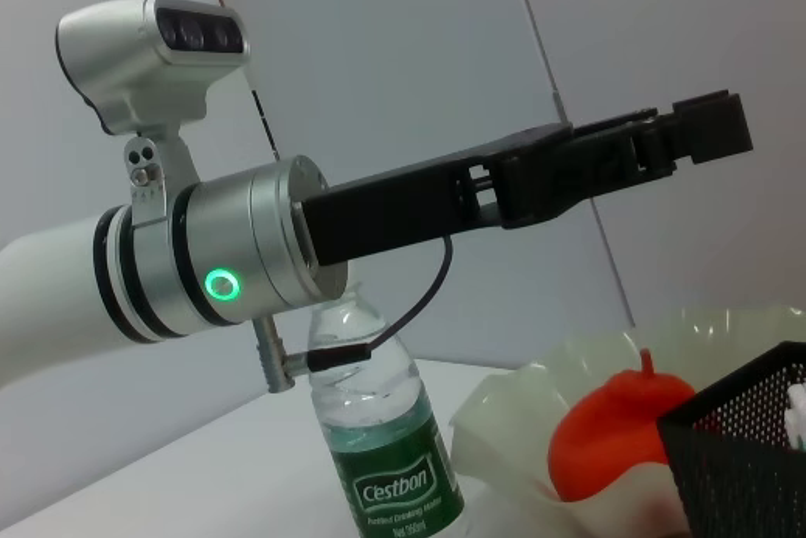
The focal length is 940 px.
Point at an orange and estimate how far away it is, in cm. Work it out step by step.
Position in the image: (618, 425)
Opposite edges: (555, 485), (684, 383)
Size in pixels = sqrt((684 - 555)^2 + (485 - 383)^2) = 164 px
Real size: about 8.3 cm
Distance = focal length * real size / size in pixels = 940 * 8.3 / 164 = 47.6 cm
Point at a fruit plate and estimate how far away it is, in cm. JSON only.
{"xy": [542, 403], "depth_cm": 58.7}
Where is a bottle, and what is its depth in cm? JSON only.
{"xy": [390, 456], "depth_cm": 48.2}
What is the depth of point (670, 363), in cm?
58.8
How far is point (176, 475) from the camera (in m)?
0.810
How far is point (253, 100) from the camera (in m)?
0.980
